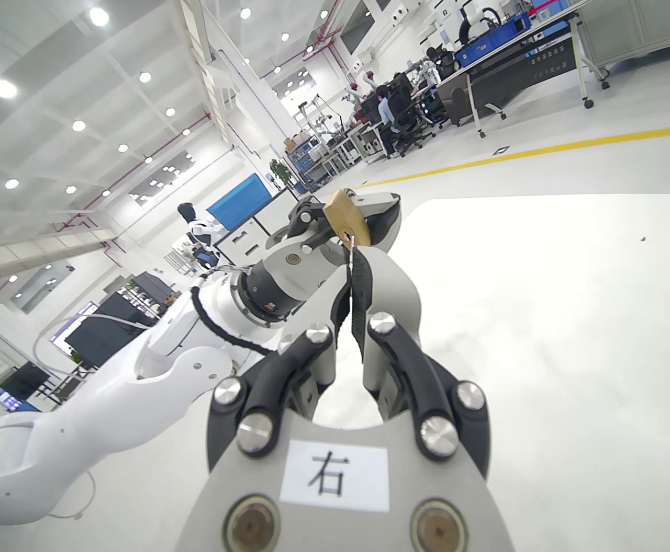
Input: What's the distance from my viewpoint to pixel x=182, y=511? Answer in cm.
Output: Approx. 128.0 cm.
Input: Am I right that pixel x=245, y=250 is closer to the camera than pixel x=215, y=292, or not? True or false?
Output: False.
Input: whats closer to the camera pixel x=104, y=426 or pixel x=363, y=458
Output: Pixel x=363, y=458.
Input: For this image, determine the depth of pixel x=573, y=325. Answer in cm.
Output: Approx. 22.6 cm.
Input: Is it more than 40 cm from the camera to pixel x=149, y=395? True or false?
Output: False.
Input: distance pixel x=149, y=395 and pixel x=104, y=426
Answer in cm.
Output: Approx. 6.1 cm.
